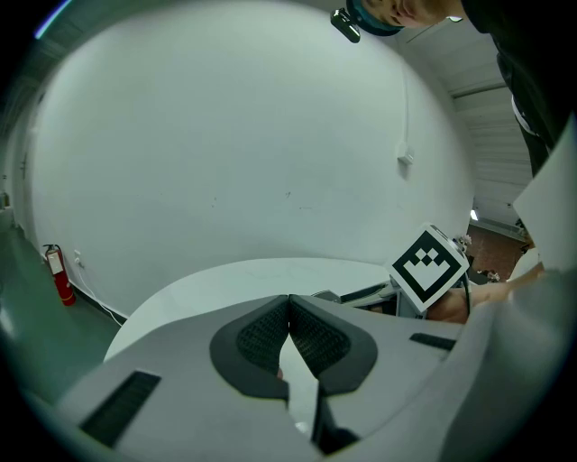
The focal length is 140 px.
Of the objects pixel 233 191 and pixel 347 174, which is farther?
pixel 347 174

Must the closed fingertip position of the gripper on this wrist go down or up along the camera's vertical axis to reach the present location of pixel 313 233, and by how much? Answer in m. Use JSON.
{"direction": "up", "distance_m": 0.032}

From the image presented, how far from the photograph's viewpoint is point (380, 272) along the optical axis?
1.704ft

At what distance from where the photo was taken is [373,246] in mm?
614

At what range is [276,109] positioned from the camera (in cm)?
39.2

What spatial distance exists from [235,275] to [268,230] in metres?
0.22

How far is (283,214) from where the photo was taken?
1.600 ft

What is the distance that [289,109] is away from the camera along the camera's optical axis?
40.0 cm

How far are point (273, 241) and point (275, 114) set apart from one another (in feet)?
1.52

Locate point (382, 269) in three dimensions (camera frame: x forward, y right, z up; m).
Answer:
(0.570, 0.455, -0.202)

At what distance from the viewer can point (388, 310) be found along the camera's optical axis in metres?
0.13

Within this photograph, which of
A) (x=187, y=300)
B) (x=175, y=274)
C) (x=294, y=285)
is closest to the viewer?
(x=187, y=300)

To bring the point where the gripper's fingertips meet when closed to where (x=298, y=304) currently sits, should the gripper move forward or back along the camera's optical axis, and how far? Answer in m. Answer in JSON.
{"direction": "back", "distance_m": 0.019}

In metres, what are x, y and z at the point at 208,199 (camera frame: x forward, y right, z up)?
(0.423, -0.274, 0.096)

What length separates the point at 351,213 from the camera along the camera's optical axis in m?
0.54

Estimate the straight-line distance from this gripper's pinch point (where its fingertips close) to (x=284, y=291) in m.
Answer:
0.21

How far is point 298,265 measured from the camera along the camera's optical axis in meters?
0.44

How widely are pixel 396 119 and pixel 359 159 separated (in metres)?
0.38

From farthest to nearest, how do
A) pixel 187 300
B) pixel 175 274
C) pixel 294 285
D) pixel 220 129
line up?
pixel 175 274 → pixel 220 129 → pixel 294 285 → pixel 187 300

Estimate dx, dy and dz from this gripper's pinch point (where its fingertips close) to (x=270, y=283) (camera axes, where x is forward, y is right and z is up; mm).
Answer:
(202, -53, -81)

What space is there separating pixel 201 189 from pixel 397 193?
86.6cm

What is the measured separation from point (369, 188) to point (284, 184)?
1.231 feet

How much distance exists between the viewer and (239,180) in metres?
0.43

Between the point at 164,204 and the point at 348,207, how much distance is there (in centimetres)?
71.3

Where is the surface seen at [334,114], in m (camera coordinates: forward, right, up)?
(0.431, 0.178, 0.450)

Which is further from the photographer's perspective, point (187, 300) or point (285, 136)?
point (285, 136)

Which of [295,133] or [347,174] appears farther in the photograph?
[347,174]
